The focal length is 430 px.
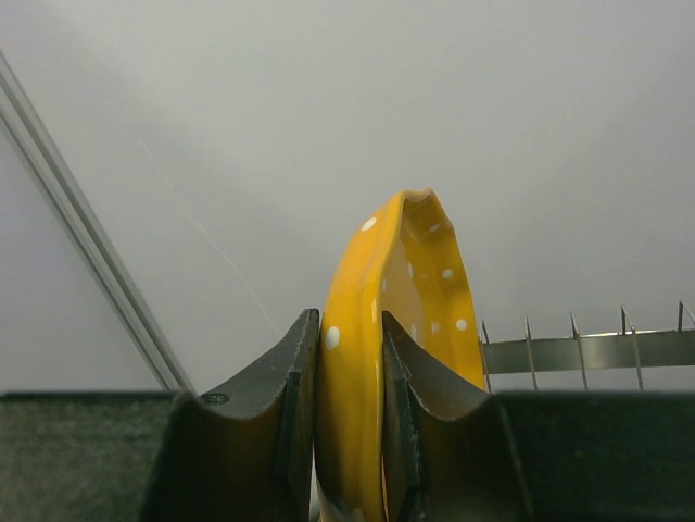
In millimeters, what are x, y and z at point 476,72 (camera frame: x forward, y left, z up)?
(335, -99, 153)

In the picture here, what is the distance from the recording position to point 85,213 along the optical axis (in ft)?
1.80

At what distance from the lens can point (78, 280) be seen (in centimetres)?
55.4

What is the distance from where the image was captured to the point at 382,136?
38.3cm

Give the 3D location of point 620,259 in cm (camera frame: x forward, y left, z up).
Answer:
(36.7, -23.4, 0.5)

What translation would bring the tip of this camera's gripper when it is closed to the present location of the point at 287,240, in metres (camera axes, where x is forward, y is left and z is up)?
(0.324, 0.070, 0.047)

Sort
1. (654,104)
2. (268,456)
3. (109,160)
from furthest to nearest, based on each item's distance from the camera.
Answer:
(109,160) > (654,104) > (268,456)

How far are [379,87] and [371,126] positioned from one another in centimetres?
3.4

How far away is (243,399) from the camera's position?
74 millimetres

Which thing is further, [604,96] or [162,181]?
[162,181]

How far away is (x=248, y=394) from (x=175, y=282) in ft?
1.76

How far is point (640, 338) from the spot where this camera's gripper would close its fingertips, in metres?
0.22

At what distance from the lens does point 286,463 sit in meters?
0.07

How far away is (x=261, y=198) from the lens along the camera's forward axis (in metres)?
0.46

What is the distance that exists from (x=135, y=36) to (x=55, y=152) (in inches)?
8.09

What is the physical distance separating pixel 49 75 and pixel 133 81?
0.12 metres

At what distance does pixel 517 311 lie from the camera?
0.42m

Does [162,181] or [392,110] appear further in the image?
[162,181]

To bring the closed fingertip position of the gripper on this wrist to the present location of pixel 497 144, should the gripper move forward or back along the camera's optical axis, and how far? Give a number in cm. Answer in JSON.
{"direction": "forward", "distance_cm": 20.5}

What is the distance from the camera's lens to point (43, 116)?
0.51m

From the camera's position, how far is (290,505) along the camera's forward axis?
0.07 metres

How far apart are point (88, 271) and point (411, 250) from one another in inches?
20.53

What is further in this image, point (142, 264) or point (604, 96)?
point (142, 264)

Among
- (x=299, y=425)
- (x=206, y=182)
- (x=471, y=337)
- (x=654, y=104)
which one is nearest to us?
(x=299, y=425)

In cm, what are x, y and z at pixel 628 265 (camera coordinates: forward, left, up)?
(36.7, -24.1, 0.0)

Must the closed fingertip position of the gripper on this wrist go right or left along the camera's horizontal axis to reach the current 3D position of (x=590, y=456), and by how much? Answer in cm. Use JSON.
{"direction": "right", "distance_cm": 1.9}

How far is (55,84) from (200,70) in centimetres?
19.9
